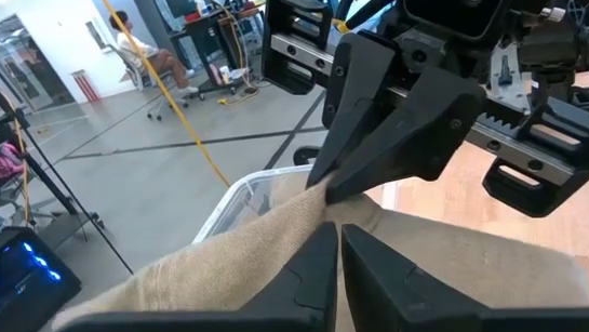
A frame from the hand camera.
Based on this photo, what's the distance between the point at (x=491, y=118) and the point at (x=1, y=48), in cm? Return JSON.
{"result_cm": 686.2}
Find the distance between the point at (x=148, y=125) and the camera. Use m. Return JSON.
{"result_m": 4.670}
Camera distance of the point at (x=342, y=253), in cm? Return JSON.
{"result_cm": 9.7}
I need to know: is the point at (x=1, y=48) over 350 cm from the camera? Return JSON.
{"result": true}
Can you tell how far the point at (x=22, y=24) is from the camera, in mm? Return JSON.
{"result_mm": 5388}
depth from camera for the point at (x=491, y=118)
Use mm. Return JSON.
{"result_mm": 172}
